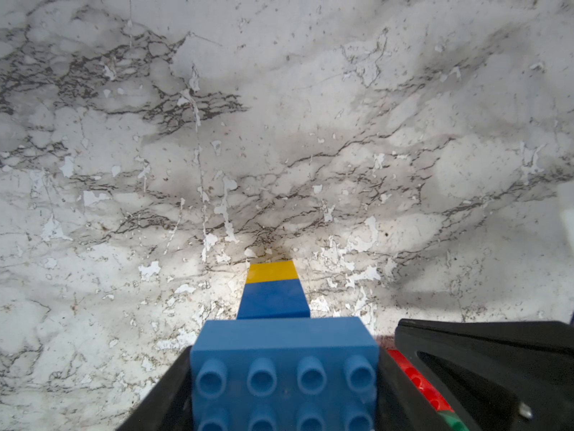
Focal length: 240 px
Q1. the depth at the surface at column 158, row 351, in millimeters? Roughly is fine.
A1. about 176 millimetres

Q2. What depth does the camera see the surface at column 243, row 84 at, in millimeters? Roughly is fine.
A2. about 163 millimetres

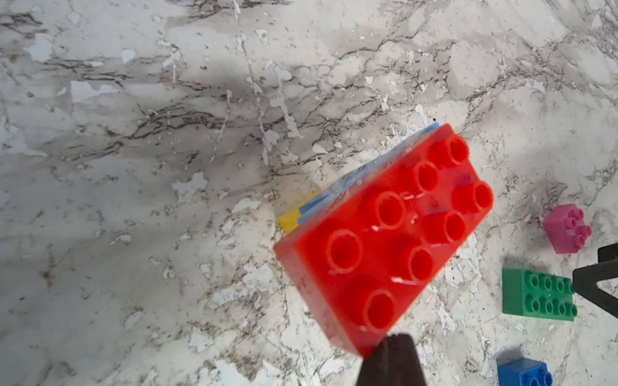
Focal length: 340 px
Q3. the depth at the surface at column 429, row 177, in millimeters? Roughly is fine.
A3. about 95 millimetres

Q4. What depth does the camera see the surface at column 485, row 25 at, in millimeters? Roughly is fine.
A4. about 298 millimetres

